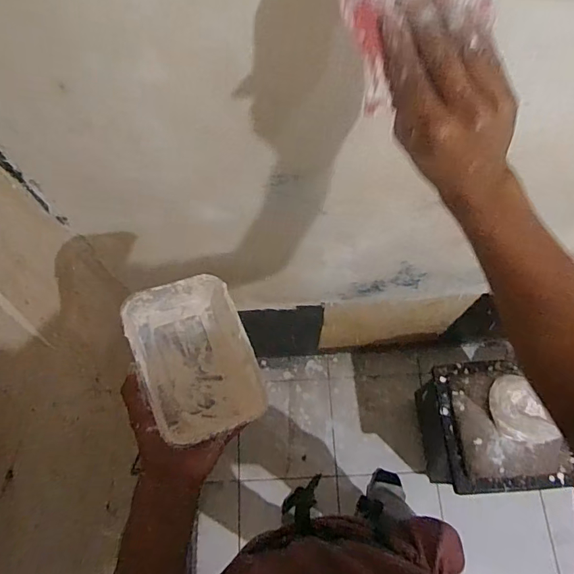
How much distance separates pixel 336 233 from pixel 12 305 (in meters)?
0.478

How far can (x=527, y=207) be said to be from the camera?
0.366 meters

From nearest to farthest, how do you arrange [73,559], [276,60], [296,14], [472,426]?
[296,14] → [276,60] → [73,559] → [472,426]

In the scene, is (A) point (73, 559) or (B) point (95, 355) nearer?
(A) point (73, 559)

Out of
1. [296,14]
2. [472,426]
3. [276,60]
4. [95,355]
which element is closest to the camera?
[296,14]

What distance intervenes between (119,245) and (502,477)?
931 mm

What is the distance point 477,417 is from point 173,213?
0.812 meters

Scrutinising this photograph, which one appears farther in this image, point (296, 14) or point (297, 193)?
point (297, 193)

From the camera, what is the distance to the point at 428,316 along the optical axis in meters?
1.229

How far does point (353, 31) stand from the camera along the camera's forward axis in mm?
321

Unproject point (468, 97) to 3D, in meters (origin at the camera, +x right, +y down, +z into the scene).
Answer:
(0.123, -0.129, 0.310)

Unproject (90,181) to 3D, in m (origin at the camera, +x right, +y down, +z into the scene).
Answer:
(-0.255, -0.137, 0.595)

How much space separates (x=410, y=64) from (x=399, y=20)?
3.0cm

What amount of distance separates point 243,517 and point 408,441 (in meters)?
0.535

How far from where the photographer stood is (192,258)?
30.81 inches

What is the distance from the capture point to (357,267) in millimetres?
885

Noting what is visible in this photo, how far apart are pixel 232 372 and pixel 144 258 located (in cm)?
33.0

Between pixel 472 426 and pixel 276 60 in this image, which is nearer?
pixel 276 60

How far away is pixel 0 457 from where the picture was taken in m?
0.508

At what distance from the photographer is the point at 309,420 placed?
1.416m

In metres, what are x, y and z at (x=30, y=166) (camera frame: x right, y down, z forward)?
(-0.314, -0.148, 0.562)

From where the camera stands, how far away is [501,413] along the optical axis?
1.024m

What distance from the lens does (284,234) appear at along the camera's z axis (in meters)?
0.755
